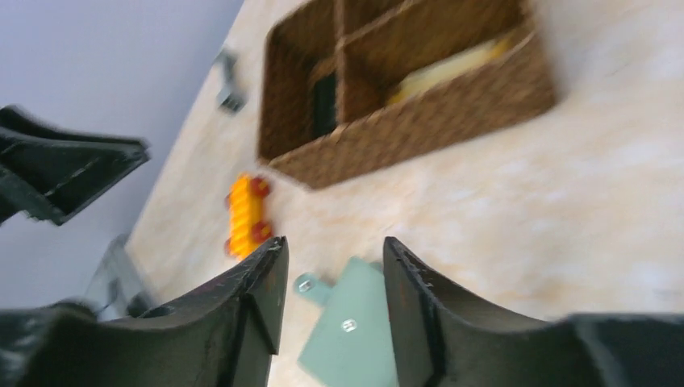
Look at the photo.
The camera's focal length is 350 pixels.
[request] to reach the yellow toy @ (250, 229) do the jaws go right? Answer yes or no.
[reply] no
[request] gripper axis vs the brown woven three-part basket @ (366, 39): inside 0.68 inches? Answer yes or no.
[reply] no
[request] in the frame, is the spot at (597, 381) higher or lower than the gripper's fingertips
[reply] The spot at (597, 381) is lower in the frame.
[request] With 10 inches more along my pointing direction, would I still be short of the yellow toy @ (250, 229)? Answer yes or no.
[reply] no
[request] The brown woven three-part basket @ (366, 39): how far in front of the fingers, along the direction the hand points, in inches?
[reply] It's 9.1 inches.
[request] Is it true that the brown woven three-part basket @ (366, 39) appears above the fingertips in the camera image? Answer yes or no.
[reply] Yes.
